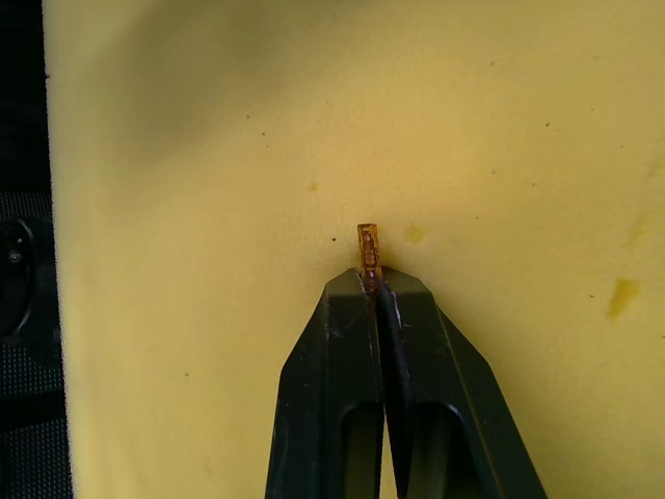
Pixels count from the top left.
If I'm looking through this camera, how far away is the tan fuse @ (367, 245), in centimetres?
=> Roughly 10.0cm.
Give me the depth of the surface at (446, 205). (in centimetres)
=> That's 9.4cm.
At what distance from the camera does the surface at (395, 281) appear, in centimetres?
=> Depth: 9.0cm.
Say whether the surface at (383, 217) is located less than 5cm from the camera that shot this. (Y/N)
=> N
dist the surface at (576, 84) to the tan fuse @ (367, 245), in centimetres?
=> Around 5.6cm, point to point.
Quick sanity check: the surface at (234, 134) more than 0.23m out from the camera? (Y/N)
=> N
